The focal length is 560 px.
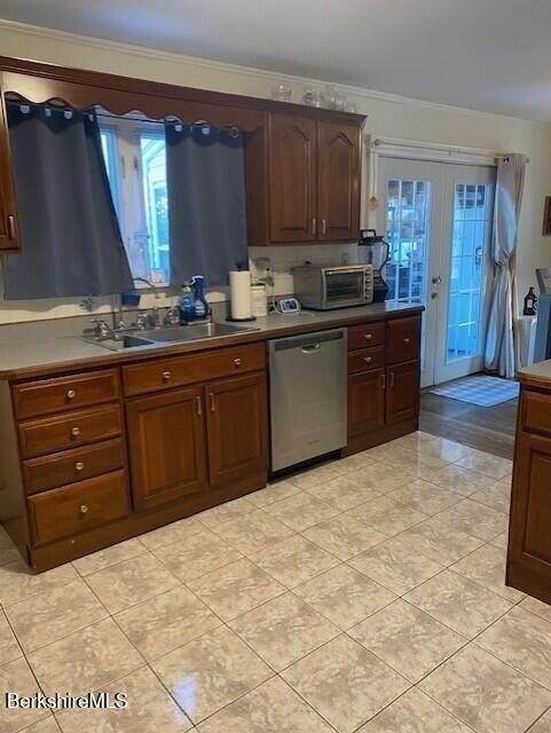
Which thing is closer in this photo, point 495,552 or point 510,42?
point 495,552

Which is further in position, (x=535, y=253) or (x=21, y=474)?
(x=535, y=253)

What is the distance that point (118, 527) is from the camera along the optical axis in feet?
8.85

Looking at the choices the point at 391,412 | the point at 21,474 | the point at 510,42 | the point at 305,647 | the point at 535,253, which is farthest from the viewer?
the point at 535,253

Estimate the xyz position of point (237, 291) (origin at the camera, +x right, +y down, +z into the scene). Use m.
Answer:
(-0.23, -0.45, 3.38)

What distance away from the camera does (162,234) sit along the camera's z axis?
11.0ft

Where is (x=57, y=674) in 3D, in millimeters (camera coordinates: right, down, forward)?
(-734, 1038, 1888)

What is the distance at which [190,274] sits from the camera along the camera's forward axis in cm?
337

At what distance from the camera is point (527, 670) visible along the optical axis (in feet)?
6.14

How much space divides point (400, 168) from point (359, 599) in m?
3.42

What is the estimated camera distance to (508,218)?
5250 millimetres

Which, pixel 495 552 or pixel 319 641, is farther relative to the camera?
pixel 495 552

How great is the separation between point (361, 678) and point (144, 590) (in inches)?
37.9

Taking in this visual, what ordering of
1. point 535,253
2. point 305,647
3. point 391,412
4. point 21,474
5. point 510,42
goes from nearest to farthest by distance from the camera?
point 305,647
point 21,474
point 510,42
point 391,412
point 535,253

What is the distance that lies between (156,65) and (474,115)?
3.08 meters

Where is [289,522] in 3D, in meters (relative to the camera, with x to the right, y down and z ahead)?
(0.07, 0.80, 2.85)

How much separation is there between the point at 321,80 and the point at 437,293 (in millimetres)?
2106

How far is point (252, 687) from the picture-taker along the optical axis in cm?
181

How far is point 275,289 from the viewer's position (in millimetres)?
3852

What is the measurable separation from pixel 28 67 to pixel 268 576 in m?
2.44

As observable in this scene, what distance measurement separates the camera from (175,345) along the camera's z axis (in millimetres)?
2713

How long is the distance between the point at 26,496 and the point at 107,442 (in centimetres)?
40

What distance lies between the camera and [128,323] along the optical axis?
10.6 feet
